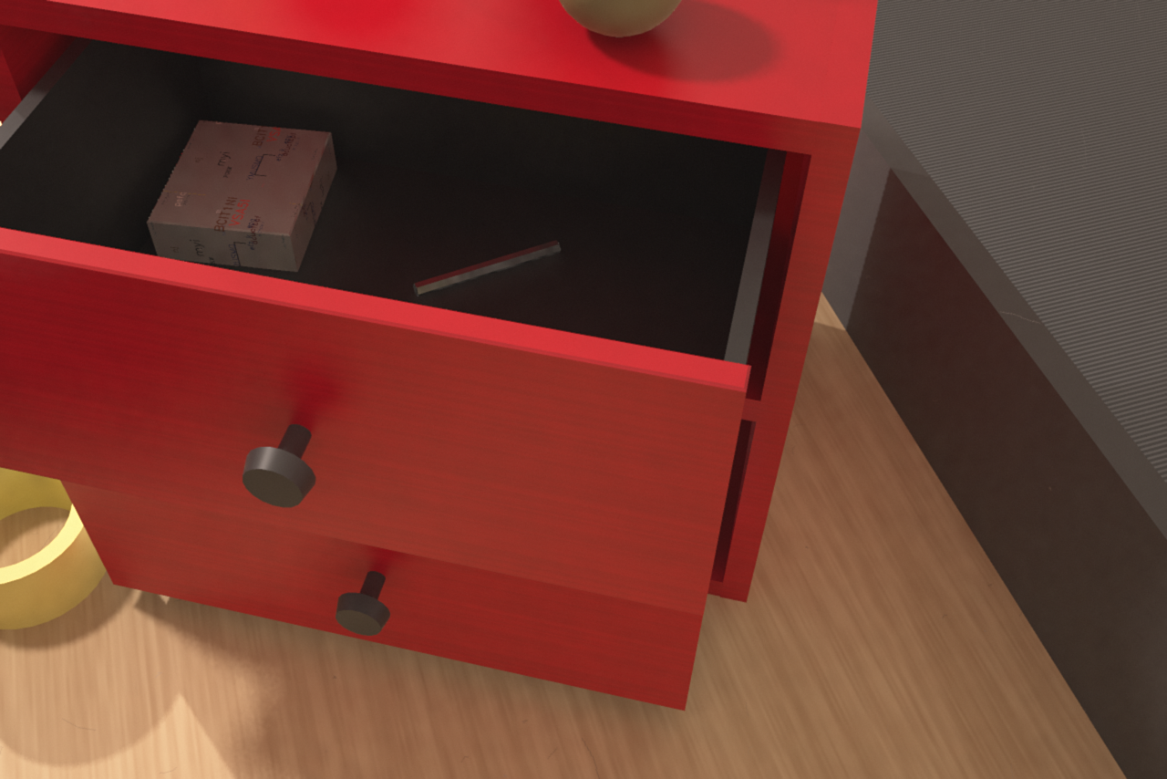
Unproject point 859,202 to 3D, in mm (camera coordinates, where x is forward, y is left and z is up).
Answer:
(819, -183, 124)

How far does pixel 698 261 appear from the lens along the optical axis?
0.66 meters

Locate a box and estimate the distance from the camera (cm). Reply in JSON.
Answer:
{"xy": [244, 196], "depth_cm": 64.2}

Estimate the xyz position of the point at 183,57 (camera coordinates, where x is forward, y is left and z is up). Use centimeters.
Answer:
(66.0, 21.4, 17.8)

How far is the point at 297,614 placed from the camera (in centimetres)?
69.0

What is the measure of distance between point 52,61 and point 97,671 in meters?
0.34

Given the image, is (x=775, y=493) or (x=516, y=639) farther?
(x=775, y=493)

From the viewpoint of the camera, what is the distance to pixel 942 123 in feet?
8.10

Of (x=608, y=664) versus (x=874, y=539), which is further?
(x=874, y=539)

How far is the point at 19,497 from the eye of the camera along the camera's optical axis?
0.76 meters

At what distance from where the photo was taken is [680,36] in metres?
0.51

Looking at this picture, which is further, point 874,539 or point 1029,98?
point 1029,98

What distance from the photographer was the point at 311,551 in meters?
0.63

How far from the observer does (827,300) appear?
2.958 feet

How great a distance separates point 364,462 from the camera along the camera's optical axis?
1.610ft

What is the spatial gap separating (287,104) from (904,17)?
229.8 centimetres

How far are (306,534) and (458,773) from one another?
0.16 m

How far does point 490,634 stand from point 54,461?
0.778 feet
